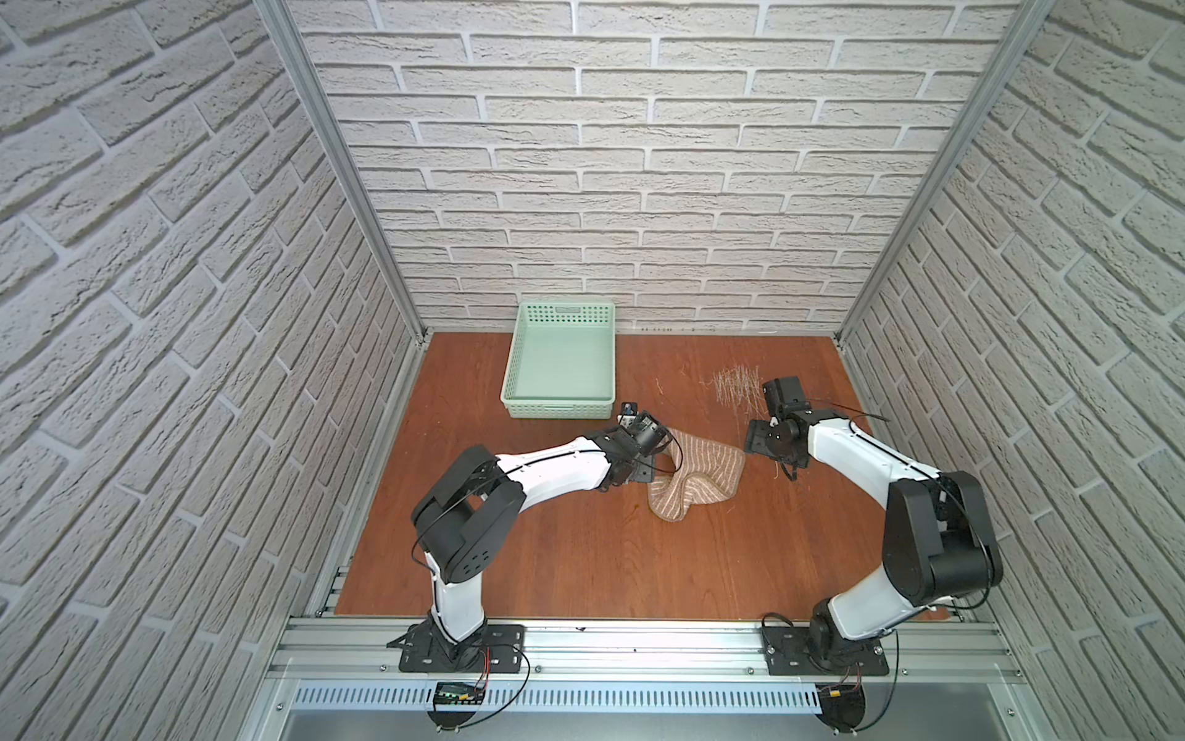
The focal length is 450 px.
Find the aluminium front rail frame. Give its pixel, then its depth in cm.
(665, 665), 75.2 cm
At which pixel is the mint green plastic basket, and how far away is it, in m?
(563, 360), 1.174 m
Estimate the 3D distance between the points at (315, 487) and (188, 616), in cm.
27.4
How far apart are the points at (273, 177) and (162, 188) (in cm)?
21.1
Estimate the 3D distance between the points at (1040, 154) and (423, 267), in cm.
121.4
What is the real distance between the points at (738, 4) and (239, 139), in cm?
78.7
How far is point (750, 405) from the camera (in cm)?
108.4
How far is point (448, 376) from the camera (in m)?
1.143
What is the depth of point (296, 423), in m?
0.784
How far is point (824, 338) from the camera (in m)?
1.240
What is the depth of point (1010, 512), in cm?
75.0
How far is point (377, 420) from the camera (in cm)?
107.3
